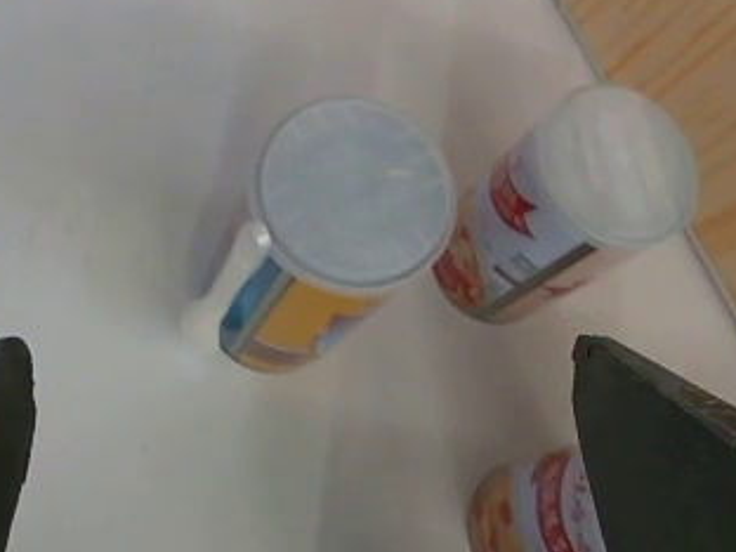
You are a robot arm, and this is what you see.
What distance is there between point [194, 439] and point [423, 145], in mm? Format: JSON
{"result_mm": 172}

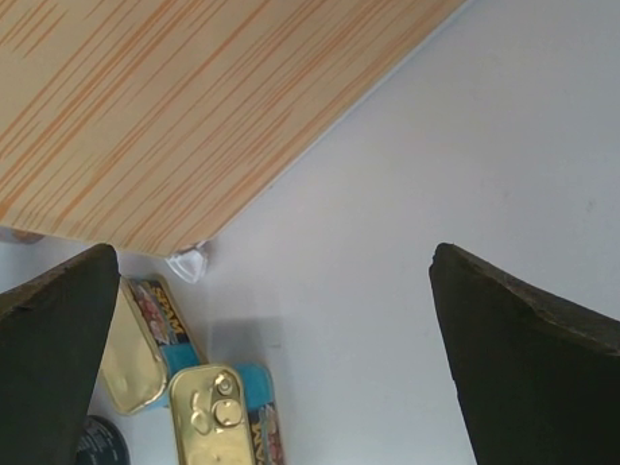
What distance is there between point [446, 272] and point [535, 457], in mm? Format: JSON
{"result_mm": 53}

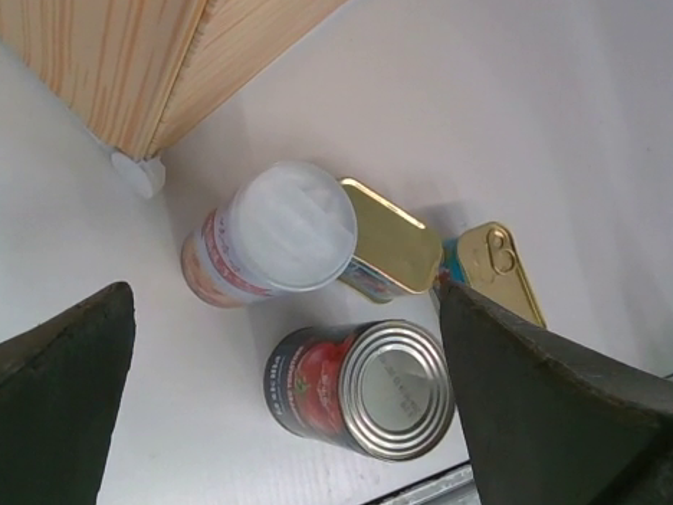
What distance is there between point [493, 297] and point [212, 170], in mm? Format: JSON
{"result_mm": 220}

